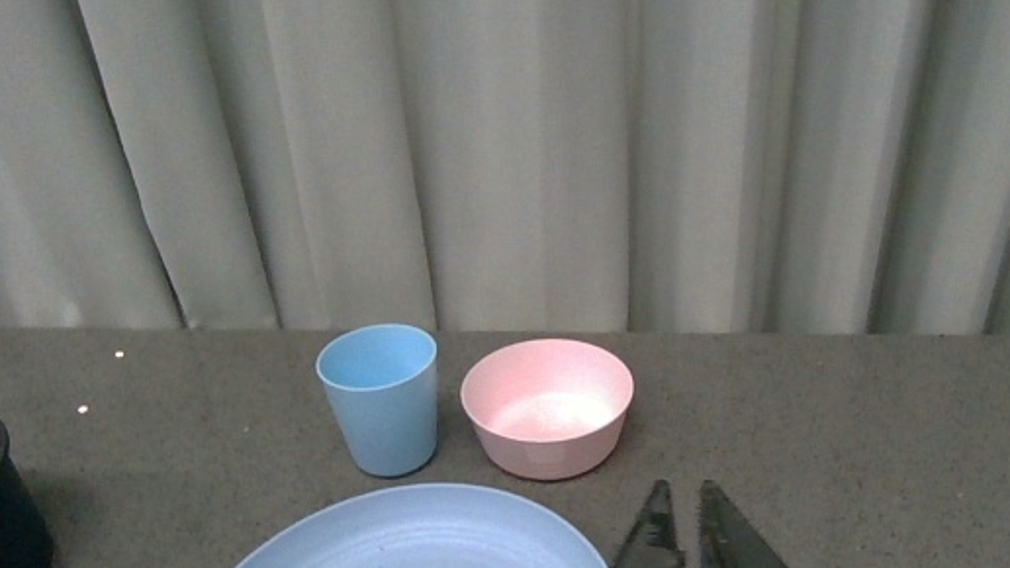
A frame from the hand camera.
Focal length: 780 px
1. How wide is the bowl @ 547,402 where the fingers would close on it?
4.5 inches
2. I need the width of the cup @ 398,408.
2.7 inches
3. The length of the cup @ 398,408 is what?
4.1 inches
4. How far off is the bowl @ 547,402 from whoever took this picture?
23.8 inches
